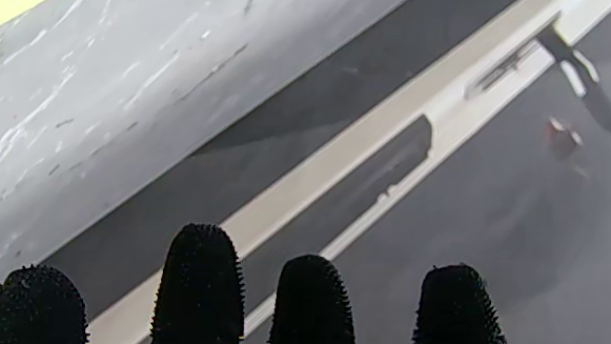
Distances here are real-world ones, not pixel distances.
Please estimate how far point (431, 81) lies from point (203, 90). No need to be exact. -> Around 36 cm, point to point.
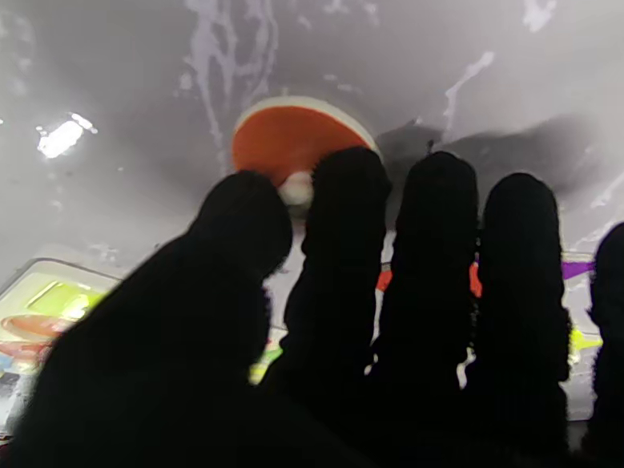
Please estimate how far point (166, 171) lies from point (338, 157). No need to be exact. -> Around 5 cm, point to point.
